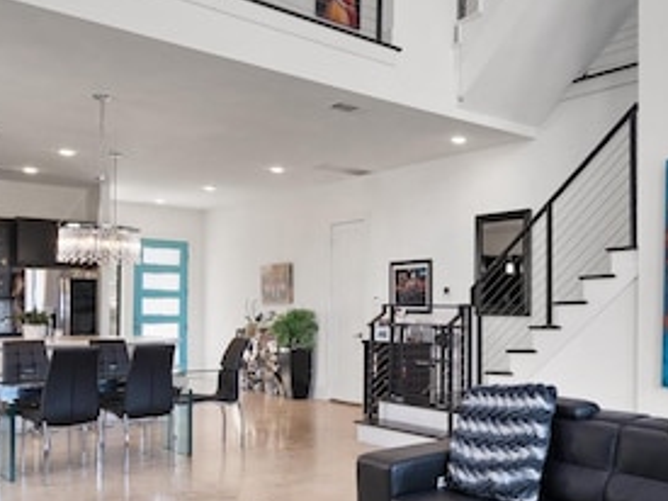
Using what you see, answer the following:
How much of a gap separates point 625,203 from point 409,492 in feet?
12.5

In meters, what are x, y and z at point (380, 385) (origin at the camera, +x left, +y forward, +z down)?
(-0.49, 7.22, 1.35)

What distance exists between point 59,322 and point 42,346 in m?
4.33

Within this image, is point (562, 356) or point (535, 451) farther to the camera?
point (562, 356)

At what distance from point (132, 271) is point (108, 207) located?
1.86m

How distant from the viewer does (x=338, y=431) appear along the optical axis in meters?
7.41

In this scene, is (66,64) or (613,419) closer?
(613,419)

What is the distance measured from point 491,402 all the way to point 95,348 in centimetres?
355

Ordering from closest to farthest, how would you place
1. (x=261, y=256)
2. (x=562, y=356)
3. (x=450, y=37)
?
(x=562, y=356)
(x=450, y=37)
(x=261, y=256)

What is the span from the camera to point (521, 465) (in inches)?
125

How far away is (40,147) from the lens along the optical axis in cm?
851

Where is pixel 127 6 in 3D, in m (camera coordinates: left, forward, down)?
(1.15, 4.77, -1.42)

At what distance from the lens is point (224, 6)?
16.8 feet

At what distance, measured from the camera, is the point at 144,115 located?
22.6 feet

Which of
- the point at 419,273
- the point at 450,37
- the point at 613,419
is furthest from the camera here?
the point at 419,273

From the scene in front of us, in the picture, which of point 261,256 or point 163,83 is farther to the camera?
point 261,256

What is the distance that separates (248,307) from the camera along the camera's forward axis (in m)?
11.7

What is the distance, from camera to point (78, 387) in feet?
19.3

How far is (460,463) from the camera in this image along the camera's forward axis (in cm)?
336

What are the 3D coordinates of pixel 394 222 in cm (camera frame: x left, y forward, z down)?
(-79, 898, -33)

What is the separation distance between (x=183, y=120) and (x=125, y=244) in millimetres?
1289

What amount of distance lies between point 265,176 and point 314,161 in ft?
4.33

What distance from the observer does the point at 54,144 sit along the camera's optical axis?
8358mm
